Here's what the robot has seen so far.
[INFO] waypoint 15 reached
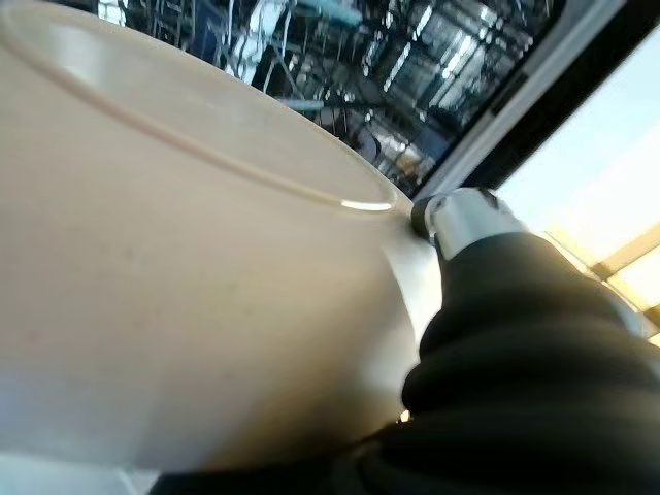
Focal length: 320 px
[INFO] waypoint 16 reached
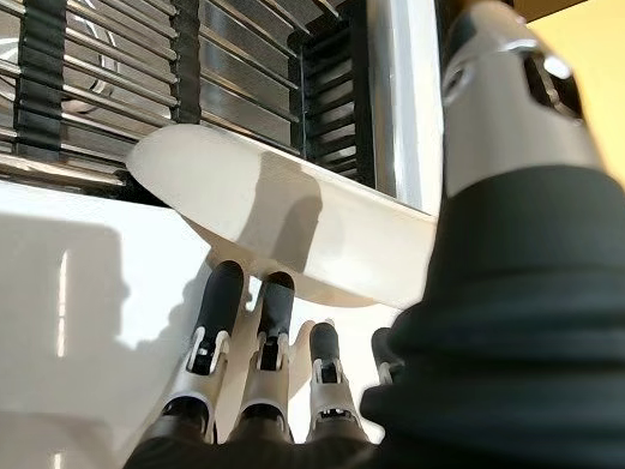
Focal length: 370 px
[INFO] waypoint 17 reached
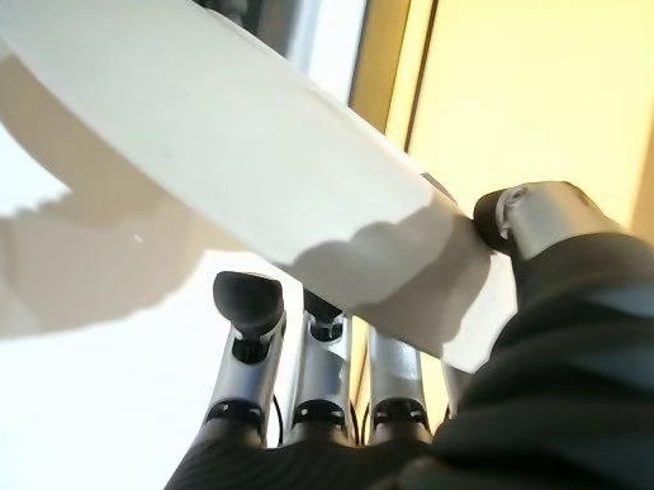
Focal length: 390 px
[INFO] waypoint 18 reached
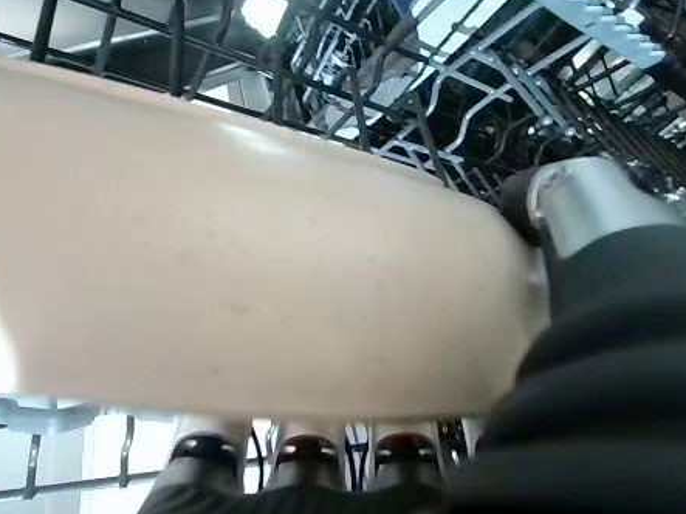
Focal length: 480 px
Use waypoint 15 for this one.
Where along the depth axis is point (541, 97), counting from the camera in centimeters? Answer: 23.9 cm
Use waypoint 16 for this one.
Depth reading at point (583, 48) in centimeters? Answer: 38.0 cm
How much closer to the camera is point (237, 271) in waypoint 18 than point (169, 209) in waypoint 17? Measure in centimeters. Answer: 17.3 cm
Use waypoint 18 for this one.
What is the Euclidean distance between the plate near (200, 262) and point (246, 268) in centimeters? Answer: 0.6 cm
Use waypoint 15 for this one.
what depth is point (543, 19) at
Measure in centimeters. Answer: 23.6 cm
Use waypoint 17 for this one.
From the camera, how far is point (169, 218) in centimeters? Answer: 24.2 cm
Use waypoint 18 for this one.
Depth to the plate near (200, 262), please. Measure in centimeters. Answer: 6.6 cm
